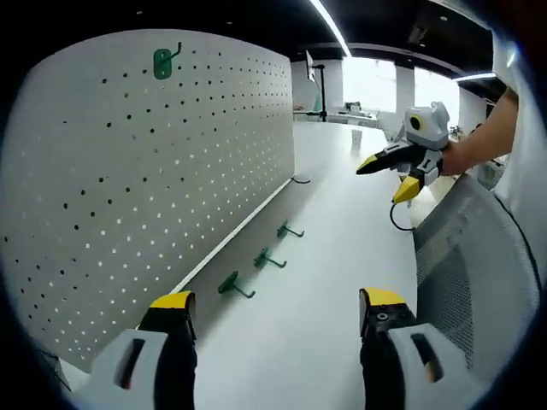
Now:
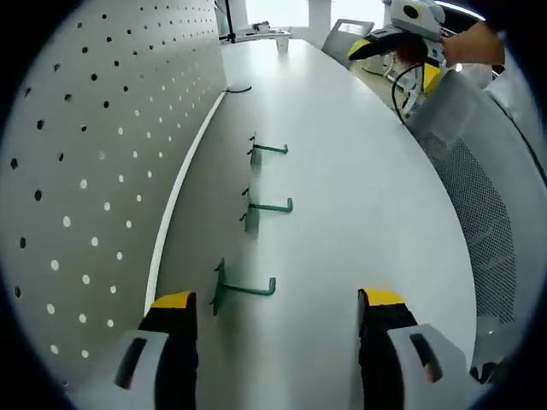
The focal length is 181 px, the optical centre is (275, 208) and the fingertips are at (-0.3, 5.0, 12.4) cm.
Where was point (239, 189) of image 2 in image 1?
[262, 246]
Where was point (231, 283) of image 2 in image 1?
[235, 284]
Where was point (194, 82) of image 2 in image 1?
[265, 162]
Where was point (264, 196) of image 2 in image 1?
[273, 256]
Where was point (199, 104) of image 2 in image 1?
[264, 186]
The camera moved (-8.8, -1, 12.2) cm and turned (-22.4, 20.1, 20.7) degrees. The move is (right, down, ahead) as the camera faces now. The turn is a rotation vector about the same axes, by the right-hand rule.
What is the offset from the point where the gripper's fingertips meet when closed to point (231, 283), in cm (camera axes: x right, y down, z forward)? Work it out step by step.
Same point in image 1: (235, 284)
Lens distortion: too large to triangulate
Depth: about 13.1 cm
Right of the camera: about -3.4 cm
Down from the camera: about 5.9 cm
From the fingertips = (right, down, depth) - fingertips = (-3.4, 5.9, 13.1) - (-0.3, 5.0, 12.4) = (-3.1, 0.9, 0.7) cm
Between the fingers? maybe
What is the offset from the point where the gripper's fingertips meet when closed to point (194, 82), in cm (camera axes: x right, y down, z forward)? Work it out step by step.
Same point in image 1: (265, 162)
Lens distortion: too large to triangulate
Depth: about 19.0 cm
Right of the camera: about -11.5 cm
Down from the camera: about -17.9 cm
From the fingertips = (right, down, depth) - fingertips = (-11.5, -17.9, 19.0) - (-0.3, 5.0, 12.4) = (-11.2, -22.9, 6.6) cm
Between the fingers? no
